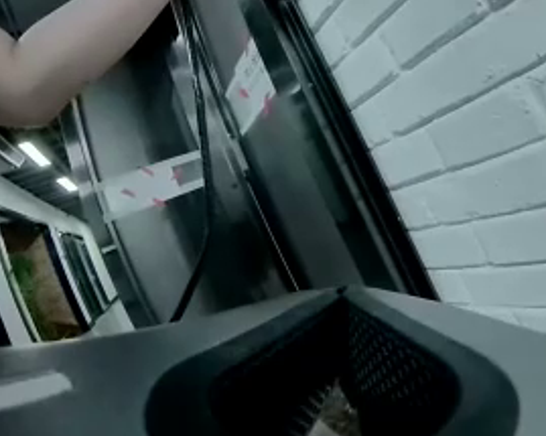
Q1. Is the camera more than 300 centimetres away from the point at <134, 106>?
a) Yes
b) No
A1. b

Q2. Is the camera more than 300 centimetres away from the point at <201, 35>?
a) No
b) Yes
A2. a

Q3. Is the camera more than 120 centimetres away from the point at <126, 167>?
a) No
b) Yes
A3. b

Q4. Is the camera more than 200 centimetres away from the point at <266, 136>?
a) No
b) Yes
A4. a

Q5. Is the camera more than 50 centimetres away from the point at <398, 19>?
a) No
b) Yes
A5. a

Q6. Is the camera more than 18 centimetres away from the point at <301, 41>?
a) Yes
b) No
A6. a

